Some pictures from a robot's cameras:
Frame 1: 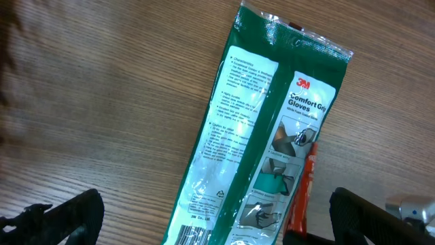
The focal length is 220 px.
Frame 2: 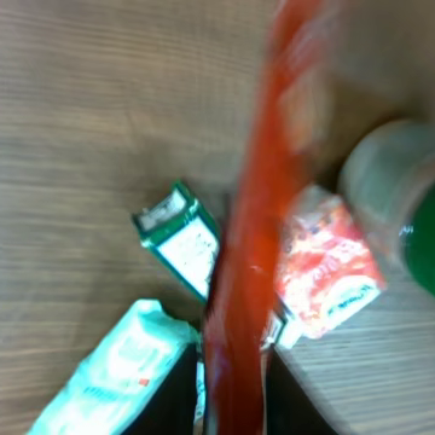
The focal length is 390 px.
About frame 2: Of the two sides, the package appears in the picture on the right.
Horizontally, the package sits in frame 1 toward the right.
